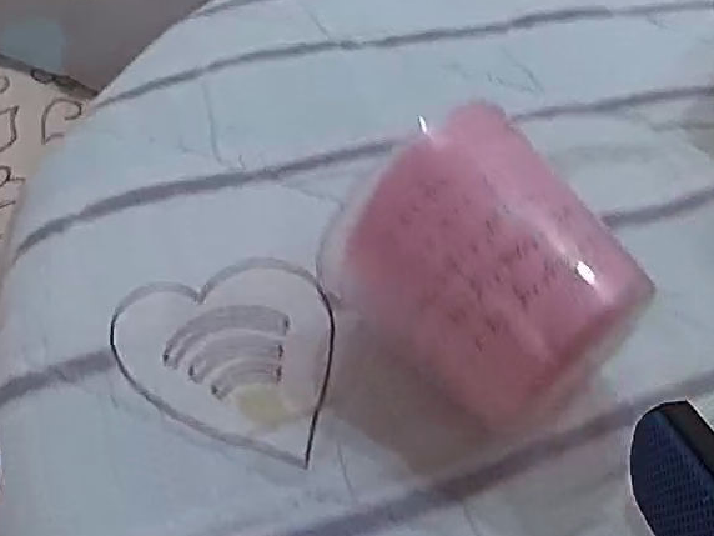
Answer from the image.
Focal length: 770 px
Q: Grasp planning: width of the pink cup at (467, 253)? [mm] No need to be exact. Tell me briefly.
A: About 67 millimetres.
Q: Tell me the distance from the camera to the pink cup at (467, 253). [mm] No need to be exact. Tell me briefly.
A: 172 millimetres from the camera.
